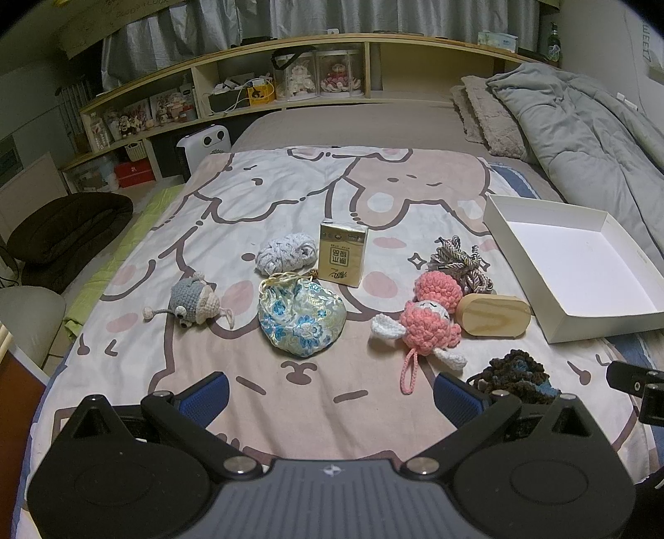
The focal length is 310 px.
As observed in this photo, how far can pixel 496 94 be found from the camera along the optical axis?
2.330 ft

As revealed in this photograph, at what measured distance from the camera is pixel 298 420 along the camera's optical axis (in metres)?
0.26

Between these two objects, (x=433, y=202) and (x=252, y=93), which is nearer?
(x=433, y=202)

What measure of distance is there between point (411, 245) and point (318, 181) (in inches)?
10.05

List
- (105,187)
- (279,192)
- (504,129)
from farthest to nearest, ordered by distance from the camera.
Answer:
1. (105,187)
2. (504,129)
3. (279,192)

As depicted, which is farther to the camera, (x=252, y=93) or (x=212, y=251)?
(x=252, y=93)

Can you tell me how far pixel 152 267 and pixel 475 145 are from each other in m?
0.91

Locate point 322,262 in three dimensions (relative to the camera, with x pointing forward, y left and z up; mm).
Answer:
(374, 12, 50)

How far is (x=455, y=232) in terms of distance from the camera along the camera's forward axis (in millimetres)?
459

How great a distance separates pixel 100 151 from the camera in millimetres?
1124

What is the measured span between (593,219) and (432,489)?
67.2 centimetres

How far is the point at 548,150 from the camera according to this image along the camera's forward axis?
23.08 inches

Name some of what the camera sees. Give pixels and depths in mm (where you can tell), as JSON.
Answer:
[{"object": "blue floral pouch", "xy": [301, 324], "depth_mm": 306}, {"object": "gold carton", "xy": [342, 253], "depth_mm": 357}, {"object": "dark cushion", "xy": [67, 224]}, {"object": "oval wooden block", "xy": [494, 315], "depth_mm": 308}, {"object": "pink crochet doll", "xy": [430, 321], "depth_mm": 286}, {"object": "grey crochet mouse", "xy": [195, 299], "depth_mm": 317}]

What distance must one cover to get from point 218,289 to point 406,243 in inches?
10.75

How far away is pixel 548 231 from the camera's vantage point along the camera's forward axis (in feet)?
1.48

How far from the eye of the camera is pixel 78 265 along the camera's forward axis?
2.560 feet

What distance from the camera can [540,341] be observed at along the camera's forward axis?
1.000 ft

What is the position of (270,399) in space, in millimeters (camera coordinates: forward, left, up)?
(275, 57, -89)
